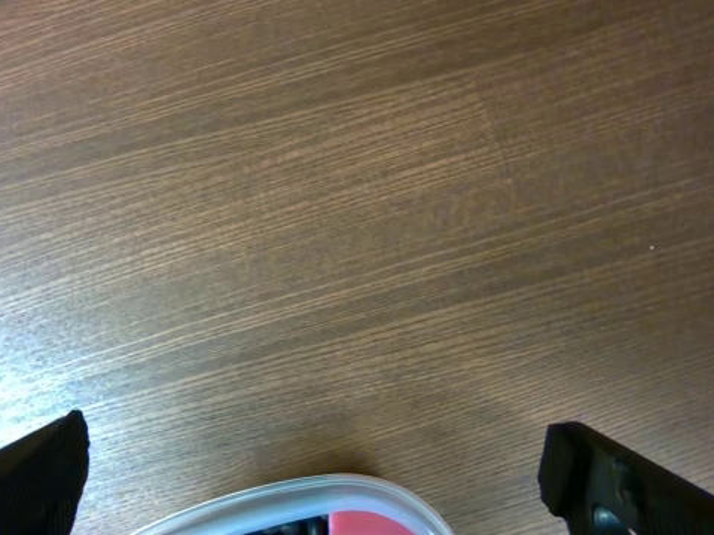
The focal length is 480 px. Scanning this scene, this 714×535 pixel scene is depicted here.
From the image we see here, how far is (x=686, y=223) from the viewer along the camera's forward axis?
0.829ft

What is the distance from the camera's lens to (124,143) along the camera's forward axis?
0.257 m

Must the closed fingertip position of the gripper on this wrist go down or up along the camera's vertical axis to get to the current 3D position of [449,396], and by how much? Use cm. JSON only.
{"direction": "down", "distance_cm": 3.0}

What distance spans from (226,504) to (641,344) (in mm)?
208

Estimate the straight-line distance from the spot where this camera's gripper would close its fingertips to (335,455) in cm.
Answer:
15.9

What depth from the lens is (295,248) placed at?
25.1 centimetres

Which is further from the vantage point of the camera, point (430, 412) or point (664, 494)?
point (430, 412)

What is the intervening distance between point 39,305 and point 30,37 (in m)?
0.155

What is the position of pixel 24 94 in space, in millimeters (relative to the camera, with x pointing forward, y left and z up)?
(259, 189, 99)

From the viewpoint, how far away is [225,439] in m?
0.242

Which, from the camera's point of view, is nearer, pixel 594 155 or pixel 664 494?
pixel 664 494

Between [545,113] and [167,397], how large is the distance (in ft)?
0.808

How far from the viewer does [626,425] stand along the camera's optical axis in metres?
0.243

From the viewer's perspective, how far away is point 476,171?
0.255 metres

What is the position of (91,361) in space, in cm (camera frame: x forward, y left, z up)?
(24.6, 14.1, -5.0)

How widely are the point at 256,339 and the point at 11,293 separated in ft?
0.455

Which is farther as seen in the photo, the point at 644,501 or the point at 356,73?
the point at 356,73

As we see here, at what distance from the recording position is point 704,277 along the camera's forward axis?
0.821 ft

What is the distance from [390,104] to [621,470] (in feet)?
0.713

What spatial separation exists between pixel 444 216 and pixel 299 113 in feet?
0.310

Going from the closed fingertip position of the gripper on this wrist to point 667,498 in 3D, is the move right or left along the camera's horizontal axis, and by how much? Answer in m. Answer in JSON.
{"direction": "right", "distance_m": 0.049}

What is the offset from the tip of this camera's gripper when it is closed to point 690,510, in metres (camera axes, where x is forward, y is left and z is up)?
(-0.030, -0.050, 0.003)

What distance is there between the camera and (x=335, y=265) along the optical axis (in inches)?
9.86

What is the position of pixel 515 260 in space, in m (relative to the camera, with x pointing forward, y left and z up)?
(0.251, -0.080, 0.003)

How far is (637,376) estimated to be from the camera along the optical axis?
0.246 meters
